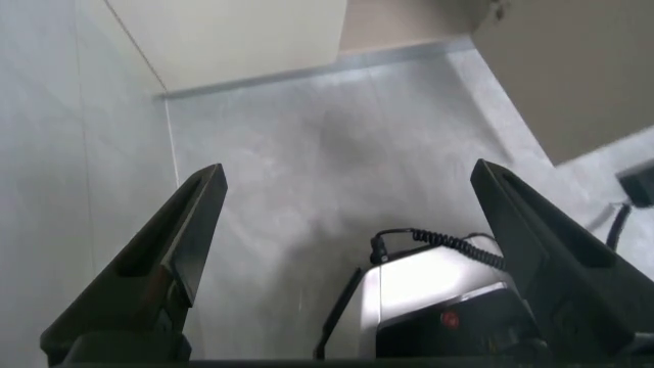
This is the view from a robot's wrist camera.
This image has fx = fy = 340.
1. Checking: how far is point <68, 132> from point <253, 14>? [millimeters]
That's roughly 324 millimeters.
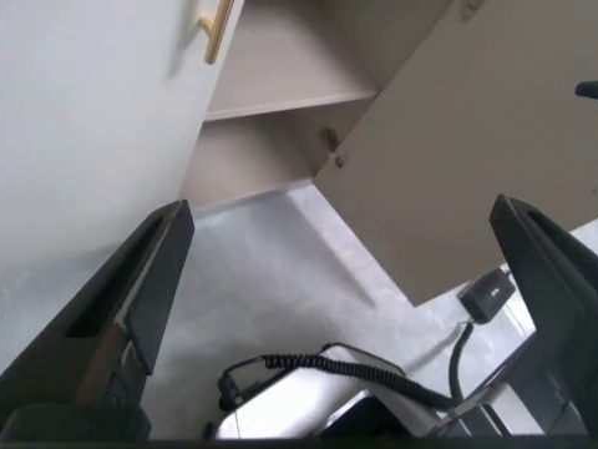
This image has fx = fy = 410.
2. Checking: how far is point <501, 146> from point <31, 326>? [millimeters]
That's roughly 811 millimeters.
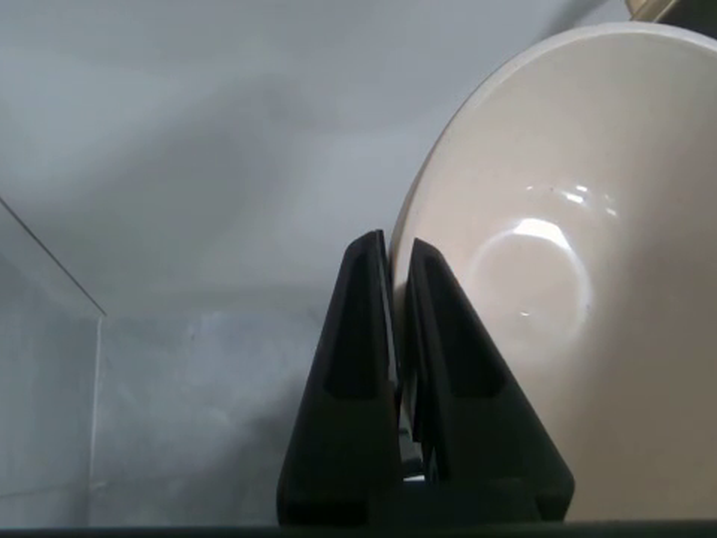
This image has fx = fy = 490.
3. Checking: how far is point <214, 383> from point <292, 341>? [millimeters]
That's roughly 133 millimeters.
